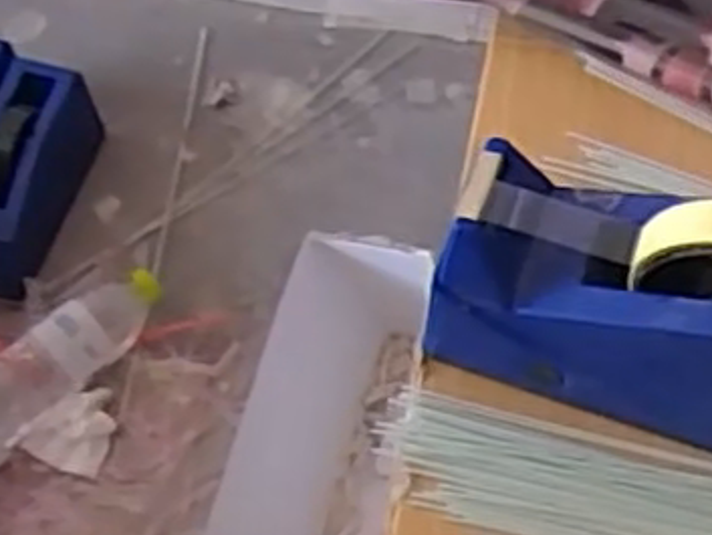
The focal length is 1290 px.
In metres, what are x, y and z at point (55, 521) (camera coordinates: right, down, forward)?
(-0.242, 0.205, 1.055)

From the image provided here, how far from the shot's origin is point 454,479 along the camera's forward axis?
53.2cm

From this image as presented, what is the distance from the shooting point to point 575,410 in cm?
54.1

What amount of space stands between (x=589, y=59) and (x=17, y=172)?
0.644 metres

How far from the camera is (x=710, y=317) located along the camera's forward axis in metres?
0.461

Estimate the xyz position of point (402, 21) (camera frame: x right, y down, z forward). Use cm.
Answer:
(4.6, -24.2, 127.1)

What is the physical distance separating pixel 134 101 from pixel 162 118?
0.032 m

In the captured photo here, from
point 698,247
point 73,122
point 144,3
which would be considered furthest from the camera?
point 144,3

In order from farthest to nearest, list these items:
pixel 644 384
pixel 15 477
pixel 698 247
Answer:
pixel 15 477, pixel 644 384, pixel 698 247

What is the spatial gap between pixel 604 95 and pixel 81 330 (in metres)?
0.586

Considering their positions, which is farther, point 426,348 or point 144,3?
point 144,3

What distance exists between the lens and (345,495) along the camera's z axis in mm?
650

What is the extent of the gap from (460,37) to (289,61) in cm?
17.1

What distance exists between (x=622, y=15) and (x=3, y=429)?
0.658 m

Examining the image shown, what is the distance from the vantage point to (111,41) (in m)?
1.278

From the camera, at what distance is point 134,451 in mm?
1080

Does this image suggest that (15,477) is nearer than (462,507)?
No

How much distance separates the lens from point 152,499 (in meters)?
1.066

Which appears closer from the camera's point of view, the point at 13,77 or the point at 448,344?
the point at 448,344

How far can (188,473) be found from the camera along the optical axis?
1.076 meters

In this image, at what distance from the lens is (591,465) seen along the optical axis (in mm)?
530

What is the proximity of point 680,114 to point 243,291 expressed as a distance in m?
0.619

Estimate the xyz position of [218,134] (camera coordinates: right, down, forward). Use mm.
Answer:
(-130, -126, 1239)
